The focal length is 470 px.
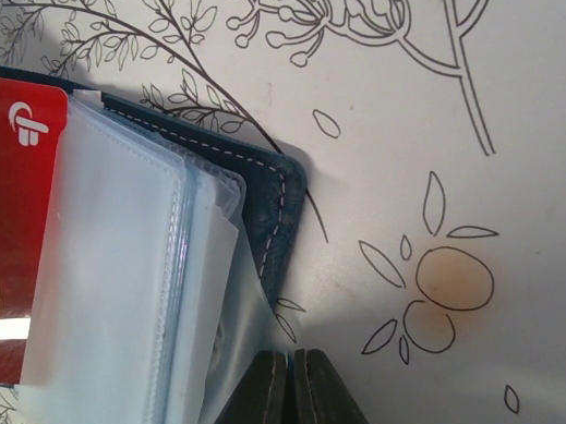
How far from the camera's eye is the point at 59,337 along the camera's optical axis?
121mm

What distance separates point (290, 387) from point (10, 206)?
84mm

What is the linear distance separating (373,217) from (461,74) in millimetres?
28

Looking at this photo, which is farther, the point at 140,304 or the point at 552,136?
the point at 140,304

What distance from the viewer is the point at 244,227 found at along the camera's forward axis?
0.308ft

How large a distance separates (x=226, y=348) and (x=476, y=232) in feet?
0.18

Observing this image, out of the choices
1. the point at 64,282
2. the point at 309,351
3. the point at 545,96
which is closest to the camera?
the point at 545,96

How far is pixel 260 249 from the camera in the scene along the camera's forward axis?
0.09m

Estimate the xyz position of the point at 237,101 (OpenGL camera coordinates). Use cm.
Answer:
(-0.9, 2.3, -9.6)

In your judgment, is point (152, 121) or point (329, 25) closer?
point (329, 25)

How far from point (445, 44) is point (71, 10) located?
95 millimetres

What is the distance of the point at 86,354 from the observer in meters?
0.12

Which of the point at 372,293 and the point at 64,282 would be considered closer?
the point at 372,293

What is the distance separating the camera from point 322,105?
86 millimetres

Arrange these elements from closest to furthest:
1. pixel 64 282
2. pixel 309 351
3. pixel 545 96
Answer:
1. pixel 545 96
2. pixel 309 351
3. pixel 64 282

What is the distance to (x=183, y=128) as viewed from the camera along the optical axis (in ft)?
0.33

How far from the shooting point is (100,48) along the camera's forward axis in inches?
4.54

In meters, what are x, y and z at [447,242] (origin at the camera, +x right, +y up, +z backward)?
(0.028, -0.005, -0.078)

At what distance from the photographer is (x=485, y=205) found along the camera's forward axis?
7.4cm

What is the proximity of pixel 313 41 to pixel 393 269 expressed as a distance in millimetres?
44

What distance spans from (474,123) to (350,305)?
4.0 cm

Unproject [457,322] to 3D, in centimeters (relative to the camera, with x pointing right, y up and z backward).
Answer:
(3.0, -1.9, -7.9)

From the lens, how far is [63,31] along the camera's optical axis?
0.12 m
